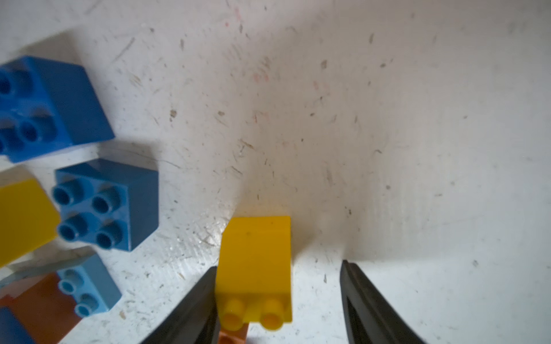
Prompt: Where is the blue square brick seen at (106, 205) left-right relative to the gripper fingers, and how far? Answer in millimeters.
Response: Roughly 75 millimeters to the left for the blue square brick seen at (106, 205).

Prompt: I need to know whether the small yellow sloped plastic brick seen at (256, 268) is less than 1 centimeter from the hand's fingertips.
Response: no

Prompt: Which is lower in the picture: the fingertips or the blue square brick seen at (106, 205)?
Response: The fingertips are lower in the picture.

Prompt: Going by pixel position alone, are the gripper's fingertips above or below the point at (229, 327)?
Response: In the 2D image, the gripper's fingertips are above the point at (229, 327).

